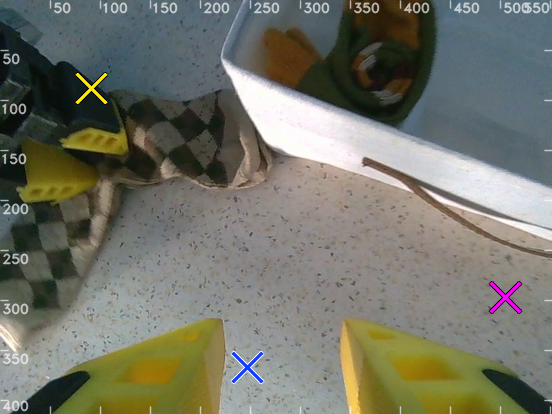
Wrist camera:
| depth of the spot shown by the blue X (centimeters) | 22.9 |
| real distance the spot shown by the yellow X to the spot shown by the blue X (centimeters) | 21.7 |
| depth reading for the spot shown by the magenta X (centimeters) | 21.3 |
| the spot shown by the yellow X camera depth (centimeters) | 22.6 |
